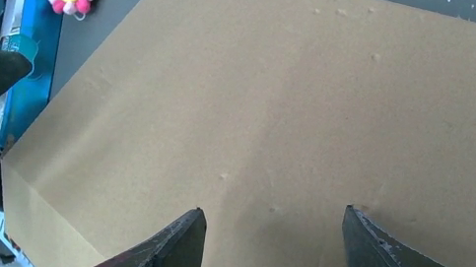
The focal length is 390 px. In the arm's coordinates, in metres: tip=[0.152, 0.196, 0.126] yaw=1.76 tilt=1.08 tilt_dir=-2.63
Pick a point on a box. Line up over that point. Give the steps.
Box: at (31, 25)
Spot straight below the gripper: (293, 215)
Error right in the picture: about -0.371 m
Error up in the picture: about 0.209 m
Picture right, in the arm's axes = (cos(yaw), sin(yaw)) = (cos(1.76), sin(1.76)) = (-0.188, 0.982)
Picture up, in the arm's axes = (-sin(yaw), cos(yaw)) = (-0.982, -0.188)
Move = error right * picture right + error up * picture up = -0.371 * (-0.188, 0.982) + 0.209 * (-0.982, -0.188) = (-0.135, -0.404) m
Target = tip + move = (0.152, 0.196) + (-0.135, -0.404) = (0.017, -0.208) m
Distance to move = sqrt((-0.135)^2 + (-0.404)^2) = 0.426 m
Lined up before the move (within 0.02 m)? 0.426 >= 0.02, so no
